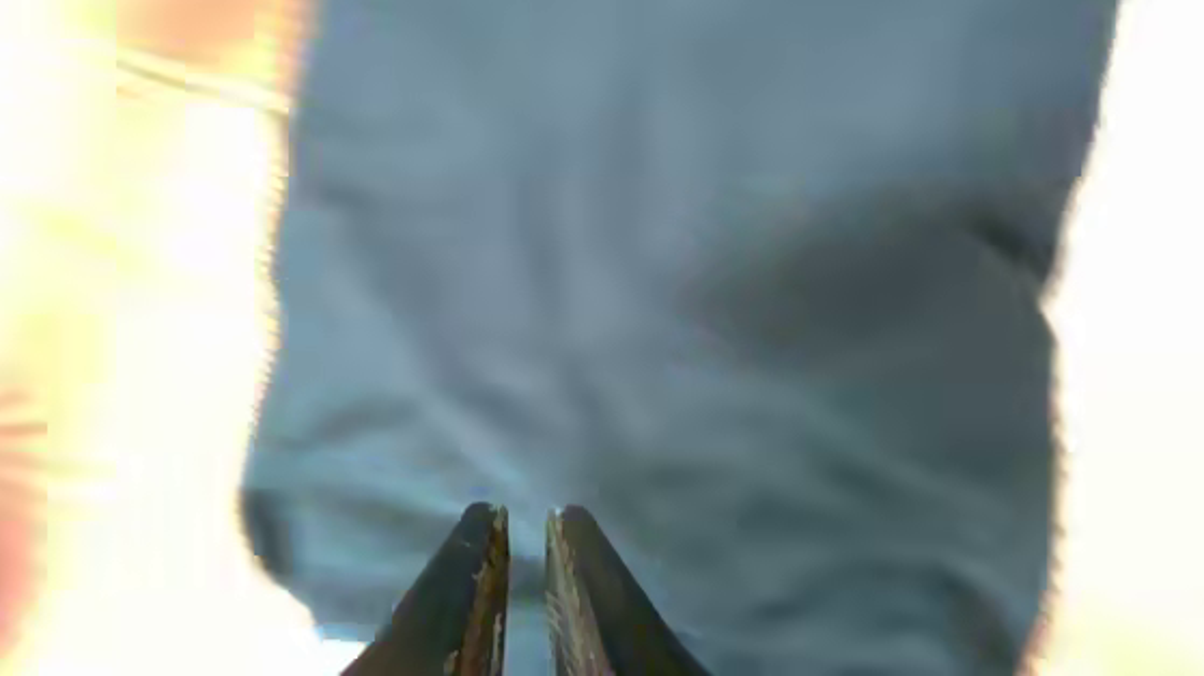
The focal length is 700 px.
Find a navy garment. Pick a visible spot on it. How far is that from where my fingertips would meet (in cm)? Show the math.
Where the fingertips would meet: at (522, 542), depth ≈ 9.5 cm
Navy garment: at (690, 136), depth ≈ 17.4 cm
Ahead = object depth - fingertip depth = 17.4 - 9.5 = 7.9 cm
Right of the fingertips ≈ 4.2 cm
Down from the fingertips ≈ -7.2 cm
Distance = sqrt(ahead^2 + right^2 + down^2) = sqrt(7.9^2 + 4.2^2 + (-7.2)^2) = 11.5 cm
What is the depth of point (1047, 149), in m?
0.143
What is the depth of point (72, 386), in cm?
30.6
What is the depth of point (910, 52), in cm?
15.4
